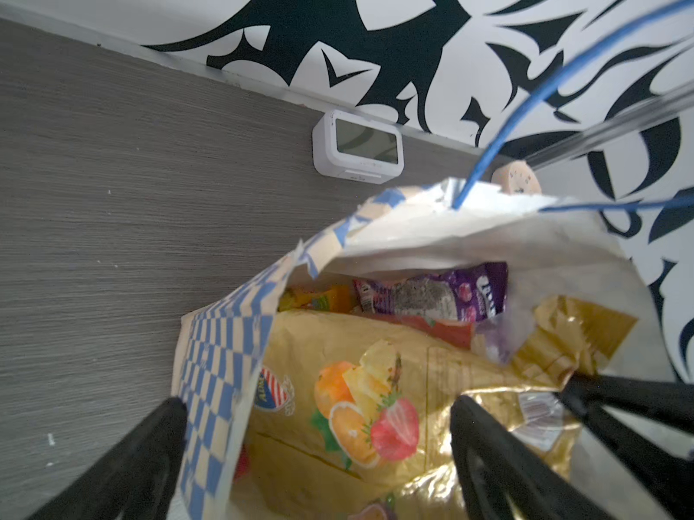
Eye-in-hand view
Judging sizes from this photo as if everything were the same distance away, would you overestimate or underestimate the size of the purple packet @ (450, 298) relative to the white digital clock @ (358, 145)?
Overestimate
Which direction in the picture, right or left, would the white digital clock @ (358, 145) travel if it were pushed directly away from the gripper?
Right
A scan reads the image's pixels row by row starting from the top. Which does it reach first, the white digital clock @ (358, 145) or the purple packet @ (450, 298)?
The white digital clock
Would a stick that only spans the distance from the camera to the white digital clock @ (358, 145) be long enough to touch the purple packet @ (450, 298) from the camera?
Yes
